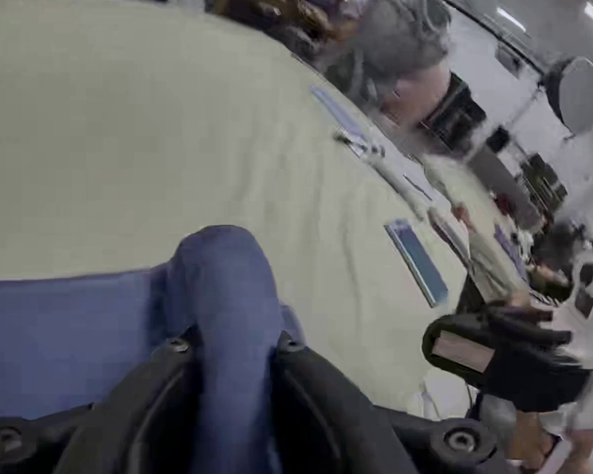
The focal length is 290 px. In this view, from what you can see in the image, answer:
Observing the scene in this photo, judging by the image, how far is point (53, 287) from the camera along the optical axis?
0.417 feet

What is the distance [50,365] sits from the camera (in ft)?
0.314

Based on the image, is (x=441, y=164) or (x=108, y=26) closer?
(x=108, y=26)

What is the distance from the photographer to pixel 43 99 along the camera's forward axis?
7.42 inches

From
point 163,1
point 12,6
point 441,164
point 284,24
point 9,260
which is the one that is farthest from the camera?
point 441,164

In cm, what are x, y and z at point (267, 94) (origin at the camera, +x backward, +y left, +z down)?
(-49.6, 4.6, -27.0)

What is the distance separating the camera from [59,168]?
0.558 ft

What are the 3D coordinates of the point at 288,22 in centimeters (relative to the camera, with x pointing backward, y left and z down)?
(-120.2, -1.4, -109.4)

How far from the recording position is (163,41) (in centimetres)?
42.1

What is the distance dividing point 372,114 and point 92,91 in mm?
1328

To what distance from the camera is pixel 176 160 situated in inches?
10.10

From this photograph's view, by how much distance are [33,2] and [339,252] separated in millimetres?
790

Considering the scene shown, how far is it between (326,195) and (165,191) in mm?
217

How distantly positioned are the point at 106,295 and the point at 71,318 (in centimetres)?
2.8

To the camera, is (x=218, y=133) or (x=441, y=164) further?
(x=441, y=164)

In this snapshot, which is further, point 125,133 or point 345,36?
point 345,36

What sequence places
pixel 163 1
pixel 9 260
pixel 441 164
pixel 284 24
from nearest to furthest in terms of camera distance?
pixel 9 260
pixel 163 1
pixel 284 24
pixel 441 164

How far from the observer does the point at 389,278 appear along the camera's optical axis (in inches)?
14.14

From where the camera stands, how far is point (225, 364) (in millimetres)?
90

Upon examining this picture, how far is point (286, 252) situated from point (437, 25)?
125.5cm

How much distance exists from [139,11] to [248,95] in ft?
1.441

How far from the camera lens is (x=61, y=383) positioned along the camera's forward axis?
0.093m

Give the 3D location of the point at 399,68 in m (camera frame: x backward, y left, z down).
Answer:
(-1.132, -0.513, -0.746)
